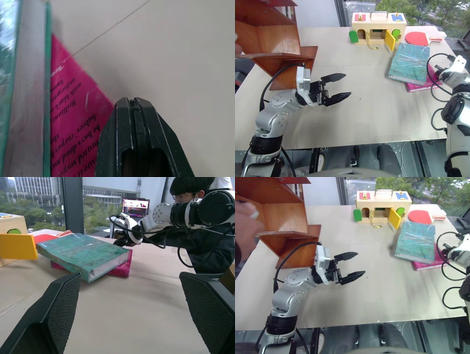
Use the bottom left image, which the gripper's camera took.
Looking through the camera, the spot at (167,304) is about 12.1 in away.
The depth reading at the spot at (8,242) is 15.2 in.
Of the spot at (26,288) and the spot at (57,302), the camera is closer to the spot at (57,302).
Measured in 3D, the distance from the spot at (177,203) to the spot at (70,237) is 14.0 in.
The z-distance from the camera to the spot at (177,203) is 14.0 in.
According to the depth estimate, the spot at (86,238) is 20.0 in from the camera.
